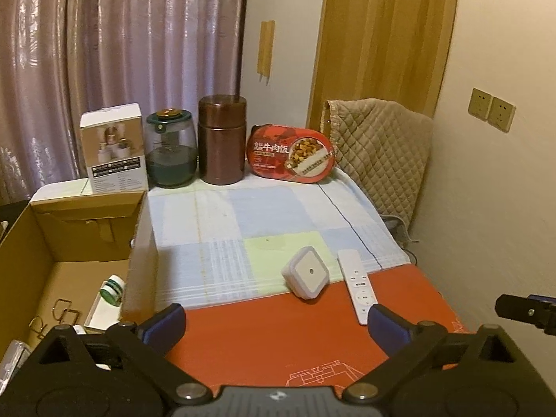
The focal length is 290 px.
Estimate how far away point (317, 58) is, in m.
0.65
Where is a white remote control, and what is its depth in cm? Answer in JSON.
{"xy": [358, 286], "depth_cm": 43.7}
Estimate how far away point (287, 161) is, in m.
0.68
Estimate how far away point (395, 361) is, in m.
0.07
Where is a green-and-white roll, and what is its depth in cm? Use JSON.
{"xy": [113, 290], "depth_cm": 36.0}
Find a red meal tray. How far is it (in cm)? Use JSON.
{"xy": [291, 153], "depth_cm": 67.3}
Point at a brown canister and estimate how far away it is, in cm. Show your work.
Pixel: (222, 139)
Opposite edges: (197, 139), (246, 139)
Apparent size = 246 − 197 = 49 px
Physical size ≈ 10.9 cm
Depth = focal length × physical size / apparent size = 290 × 10.9 / 49 = 64.5 cm
